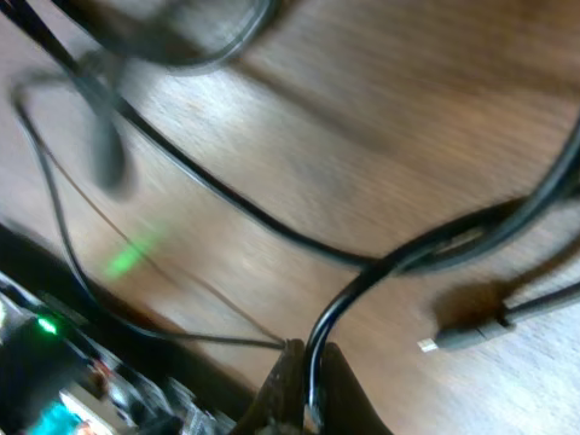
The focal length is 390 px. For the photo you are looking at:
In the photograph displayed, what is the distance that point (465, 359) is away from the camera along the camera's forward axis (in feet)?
0.382

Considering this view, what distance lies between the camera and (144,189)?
6.42 inches

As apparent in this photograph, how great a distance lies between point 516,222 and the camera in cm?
7.7

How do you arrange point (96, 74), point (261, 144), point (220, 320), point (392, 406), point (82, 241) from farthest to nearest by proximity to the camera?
point (82, 241) → point (220, 320) → point (392, 406) → point (96, 74) → point (261, 144)

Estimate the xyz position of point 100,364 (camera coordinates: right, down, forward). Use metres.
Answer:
(-0.141, 0.110, 0.303)

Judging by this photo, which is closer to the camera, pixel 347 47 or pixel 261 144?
pixel 347 47

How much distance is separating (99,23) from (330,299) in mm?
110

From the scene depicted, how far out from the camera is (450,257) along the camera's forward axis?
0.301 ft

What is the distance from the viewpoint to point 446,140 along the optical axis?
7.6 centimetres

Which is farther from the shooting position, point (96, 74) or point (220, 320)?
point (220, 320)

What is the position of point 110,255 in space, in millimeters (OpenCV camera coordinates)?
(-108, 23, 245)

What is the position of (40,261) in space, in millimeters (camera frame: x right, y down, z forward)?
(-205, 37, 336)

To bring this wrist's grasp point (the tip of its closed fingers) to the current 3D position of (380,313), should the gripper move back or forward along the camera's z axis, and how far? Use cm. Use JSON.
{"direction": "forward", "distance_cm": 3.2}

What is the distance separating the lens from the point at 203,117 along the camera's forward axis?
11.4 centimetres

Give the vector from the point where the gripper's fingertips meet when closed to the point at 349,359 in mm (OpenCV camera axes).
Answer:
(18, 23, 64)

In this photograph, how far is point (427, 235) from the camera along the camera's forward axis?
9.4cm

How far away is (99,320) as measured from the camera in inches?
11.86

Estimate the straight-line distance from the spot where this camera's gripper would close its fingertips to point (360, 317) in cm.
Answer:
4.3

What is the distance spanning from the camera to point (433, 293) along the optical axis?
0.348 feet

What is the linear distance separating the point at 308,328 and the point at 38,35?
14.0cm

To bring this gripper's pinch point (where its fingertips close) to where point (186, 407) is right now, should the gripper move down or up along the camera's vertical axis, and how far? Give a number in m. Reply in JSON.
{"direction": "down", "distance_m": 0.097}

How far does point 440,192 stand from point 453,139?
1.4 cm

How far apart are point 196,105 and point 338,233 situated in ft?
0.178

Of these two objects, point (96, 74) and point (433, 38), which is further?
point (96, 74)

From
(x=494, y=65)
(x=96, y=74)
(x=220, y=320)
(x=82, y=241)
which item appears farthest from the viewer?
(x=82, y=241)

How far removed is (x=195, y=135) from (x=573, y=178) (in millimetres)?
98

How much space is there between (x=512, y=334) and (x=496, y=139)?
57mm
